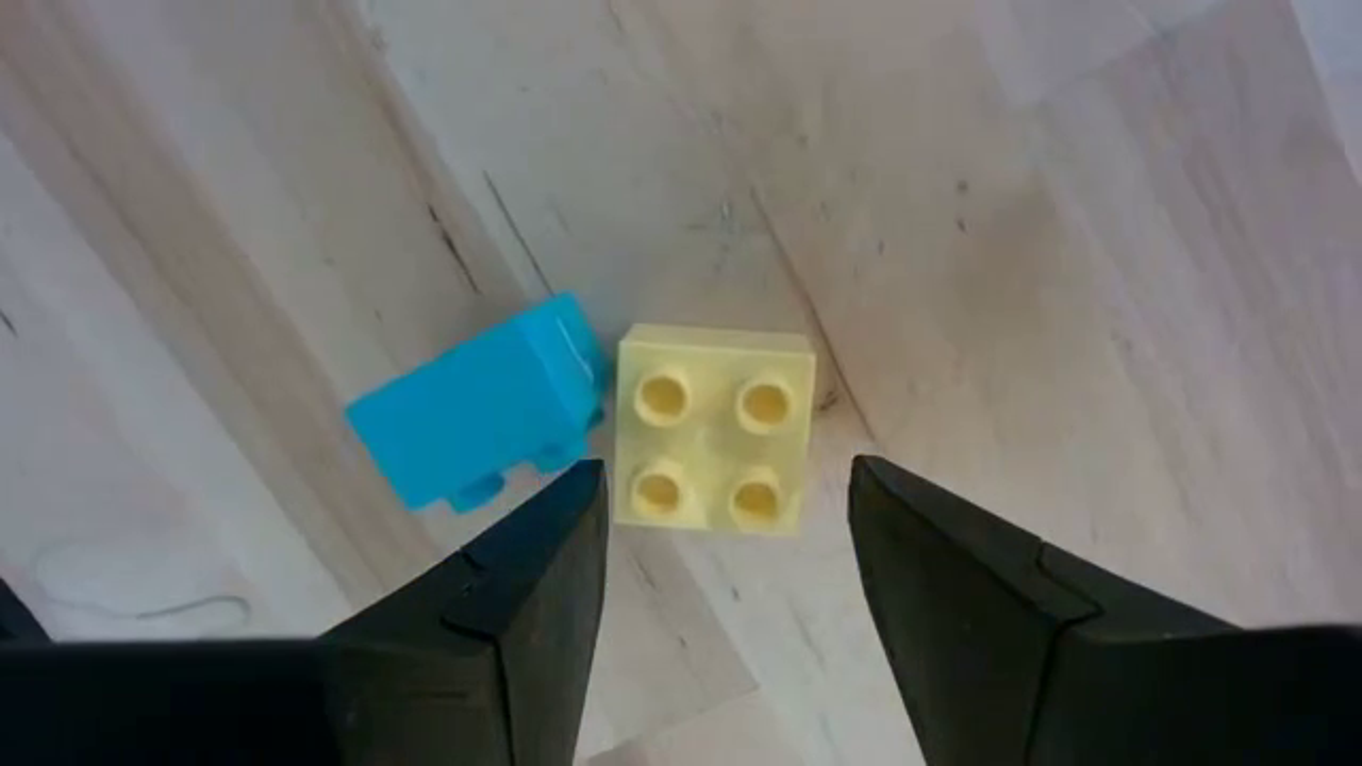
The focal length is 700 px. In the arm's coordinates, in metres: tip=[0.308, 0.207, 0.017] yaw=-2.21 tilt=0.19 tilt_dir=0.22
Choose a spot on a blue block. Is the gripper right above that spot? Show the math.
Blue block: at (494, 407)
Going straight down, the gripper lands at: (747, 489)
Offset right in the picture ≈ -0.037 m
Offset up in the picture ≈ 0.015 m
Picture right, in the arm's axes = (cos(yaw), sin(yaw)) = (cos(-2.21), sin(-2.21)) = (-0.597, -0.803)
Picture up, in the arm's axes = (-sin(yaw), cos(yaw)) = (0.803, -0.597)
Move = offset right × picture right + offset up × picture up = -0.037 × (-0.597, -0.803) + 0.015 × (0.803, -0.597) = (0.034, 0.021) m
Goal = tip + move = (0.308, 0.207) + (0.034, 0.021) = (0.342, 0.228) m
Distance to move = √(0.034² + 0.021²) = 0.040 m
Lined up (within 0.02 m)? 0.040 ≥ 0.02, so no
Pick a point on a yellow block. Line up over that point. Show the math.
Yellow block: at (716, 384)
Going straight down, the gripper lands at: (747, 489)
Offset right in the picture ≈ -0.005 m
Offset up in the picture ≈ 0.017 m
Picture right, in the arm's axes = (cos(yaw), sin(yaw)) = (cos(-2.21), sin(-2.21)) = (-0.597, -0.803)
Picture up, in the arm's axes = (-sin(yaw), cos(yaw)) = (0.803, -0.597)
Move = offset right × picture right + offset up × picture up = -0.005 × (-0.597, -0.803) + 0.017 × (0.803, -0.597) = (0.017, -0.006) m
Goal = tip + move = (0.308, 0.207) + (0.017, -0.006) = (0.325, 0.201) m
Distance to move = √(0.017² + (-0.006)²) = 0.018 m
Lined up already (within 0.02 m)? 0.018 < 0.02, so yes
